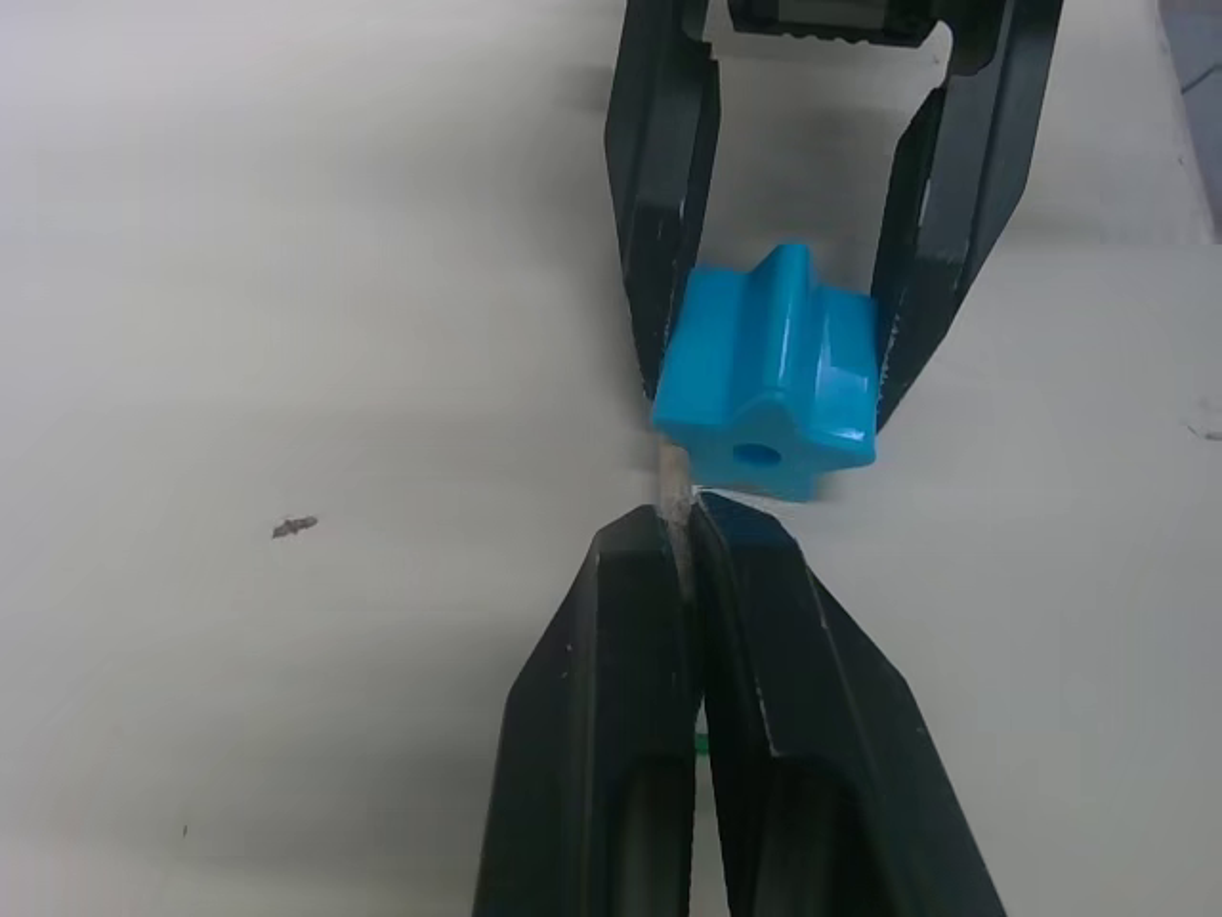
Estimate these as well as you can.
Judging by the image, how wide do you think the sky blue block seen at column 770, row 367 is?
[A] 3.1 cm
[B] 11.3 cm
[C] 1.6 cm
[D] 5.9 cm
A

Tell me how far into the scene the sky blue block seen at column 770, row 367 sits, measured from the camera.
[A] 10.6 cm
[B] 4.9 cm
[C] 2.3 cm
A

